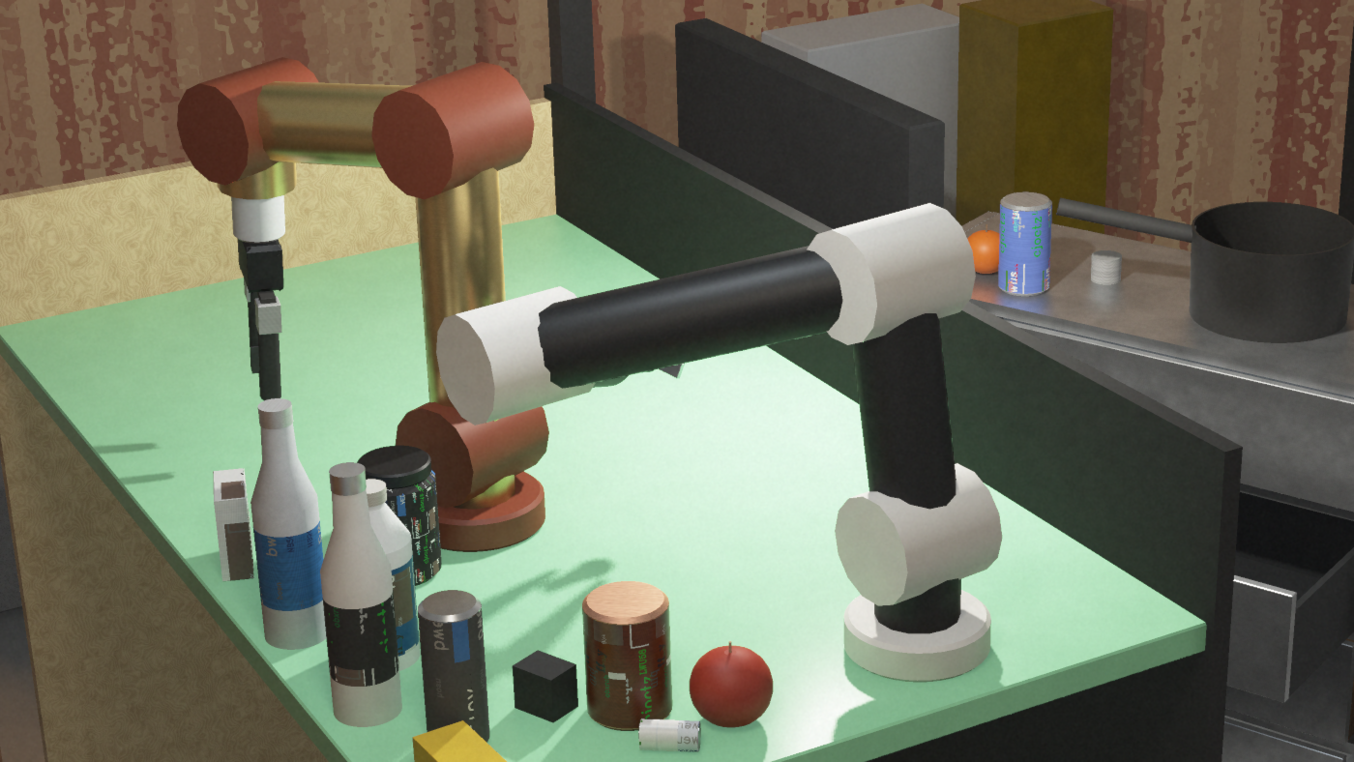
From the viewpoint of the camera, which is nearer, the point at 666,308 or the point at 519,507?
the point at 666,308

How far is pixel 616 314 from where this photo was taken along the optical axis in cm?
216.6

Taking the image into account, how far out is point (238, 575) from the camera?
2416 mm

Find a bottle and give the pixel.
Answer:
[286,536]

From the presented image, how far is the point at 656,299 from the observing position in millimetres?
2162

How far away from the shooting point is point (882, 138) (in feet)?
11.664

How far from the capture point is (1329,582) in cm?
293.2

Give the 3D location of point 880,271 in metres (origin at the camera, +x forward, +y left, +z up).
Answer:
(2.090, -0.170, 0.092)

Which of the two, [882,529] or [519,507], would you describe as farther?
[519,507]

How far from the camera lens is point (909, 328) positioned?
2129mm

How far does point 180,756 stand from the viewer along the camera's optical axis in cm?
338.1

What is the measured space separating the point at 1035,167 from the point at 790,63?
3.746ft

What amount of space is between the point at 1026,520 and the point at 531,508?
1.614 ft

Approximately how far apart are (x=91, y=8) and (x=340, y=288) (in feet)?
7.038

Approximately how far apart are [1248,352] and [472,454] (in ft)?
3.592

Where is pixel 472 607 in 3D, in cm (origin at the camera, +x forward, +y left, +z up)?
(207.0, 16.9, -18.8)

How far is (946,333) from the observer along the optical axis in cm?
257.4

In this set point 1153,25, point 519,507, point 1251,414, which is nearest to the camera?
point 519,507
